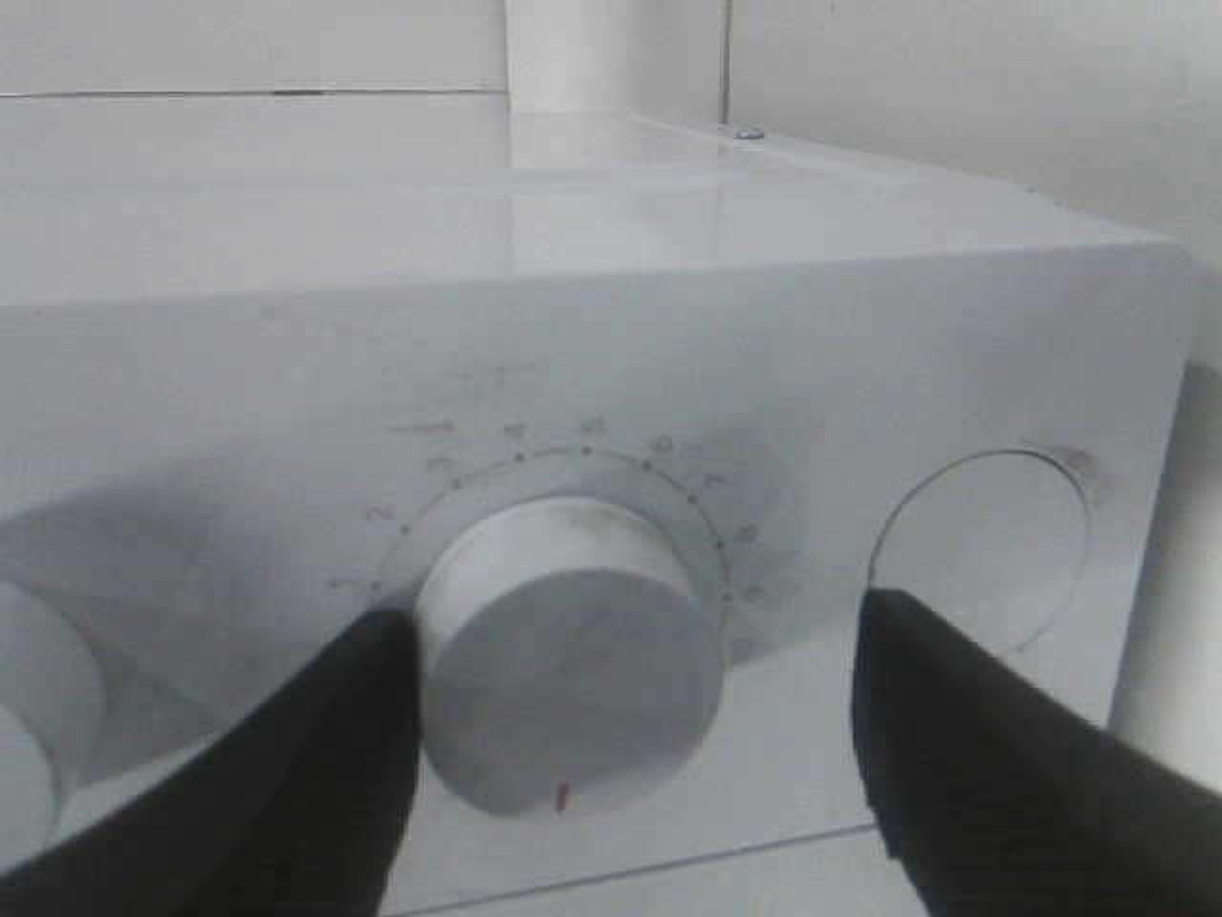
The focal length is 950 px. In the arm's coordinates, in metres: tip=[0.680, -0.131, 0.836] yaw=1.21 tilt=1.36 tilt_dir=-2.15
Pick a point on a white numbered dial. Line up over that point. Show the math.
White numbered dial: pixel (564, 650)
Spot straight below the gripper: (613, 672)
Gap right in the picture ≈ 0.009 m (measured in the arm's xy plane; from this camera angle, the point appears left of the landing spot)
Gap up in the picture ≈ 0.007 m
Picture right, in the arm's axes = (cos(yaw), sin(yaw)) = (cos(1.21), sin(1.21)) = (0.353, 0.936)
Picture up, in the arm's axes = (-sin(yaw), cos(yaw)) = (-0.936, 0.353)
Move = gap right * picture right + gap up * picture up = 0.009 * (0.353, 0.936) + 0.007 * (-0.936, 0.353) = (-0.003, 0.011) m
Target = tip + move = (0.680, -0.131) + (-0.003, 0.011) = (0.677, -0.120) m
Length of the move = sqrt((-0.003)^2 + 0.011^2) = 0.011 m
Lined up already (within 0.02 m)? 0.011 < 0.02, so yes
